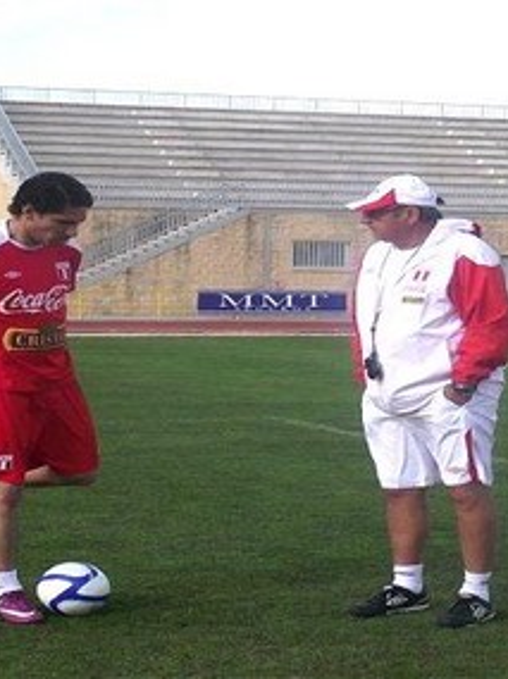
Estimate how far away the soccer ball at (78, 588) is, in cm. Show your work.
Edges: (35, 588), (112, 588)
True size ≈ 32.2 cm
Apparent size = 112 - 35 = 77 px
Focal length ≈ 1730 px
Depth = focal length × true size / apparent size = 1730 × 32.2 / 77 = 723.5 cm
